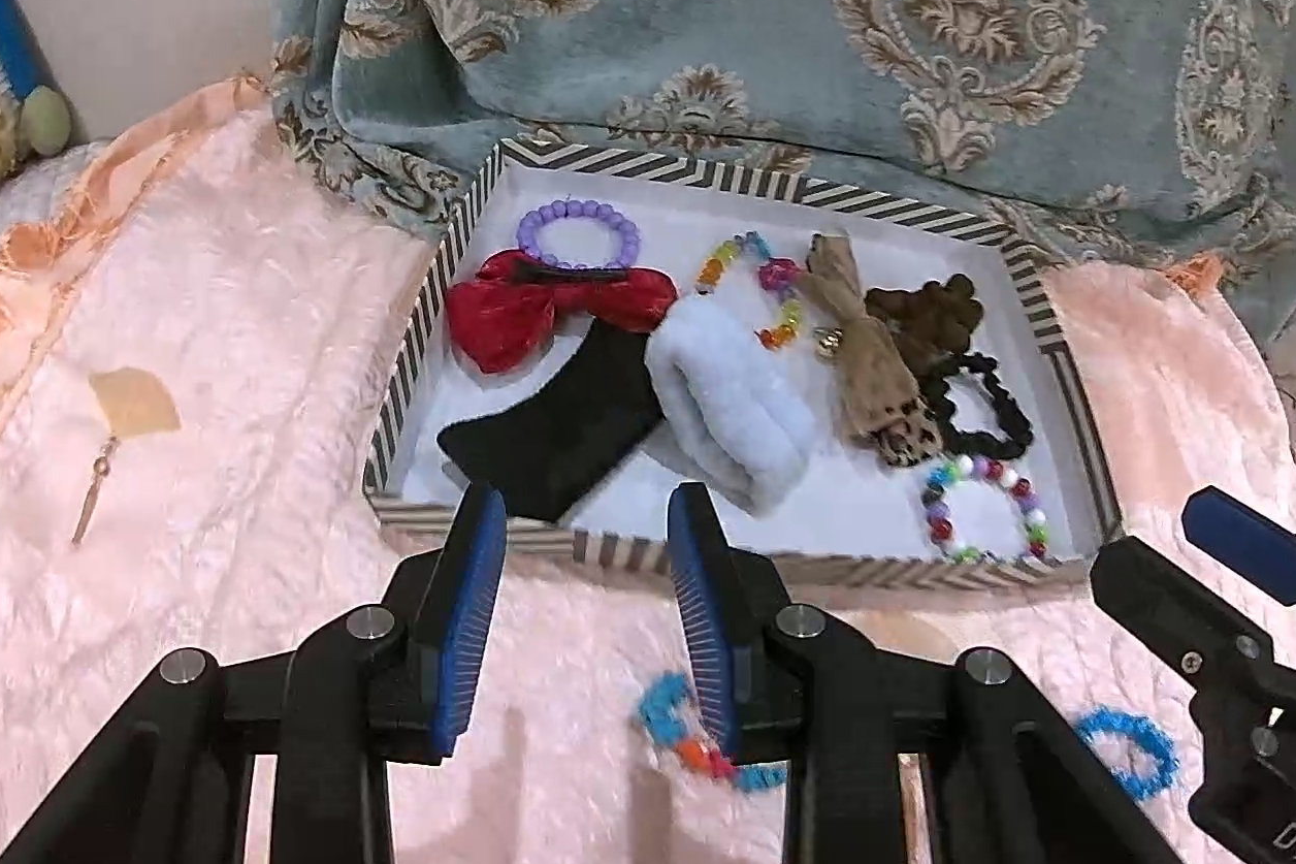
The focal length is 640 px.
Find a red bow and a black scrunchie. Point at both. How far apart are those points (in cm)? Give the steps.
Red bow: at (498, 314), depth ~ 28.5 cm
Black scrunchie: at (963, 445), depth ~ 26.3 cm
Difference in the image plane ~ 22.9 cm
Depth difference = 28.5 - 26.3 = 2.2 cm
Distance = sqrt(difference in the image plane**2 + depth difference**2) = sqrt(22.9**2 + 2.2**2) = 23.0 cm
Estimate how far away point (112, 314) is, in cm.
29.6
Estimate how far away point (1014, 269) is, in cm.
32.9
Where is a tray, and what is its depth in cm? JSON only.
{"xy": [848, 529], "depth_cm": 24.6}
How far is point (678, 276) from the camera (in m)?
0.334
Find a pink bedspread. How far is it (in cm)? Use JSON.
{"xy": [281, 319], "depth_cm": 30.8}
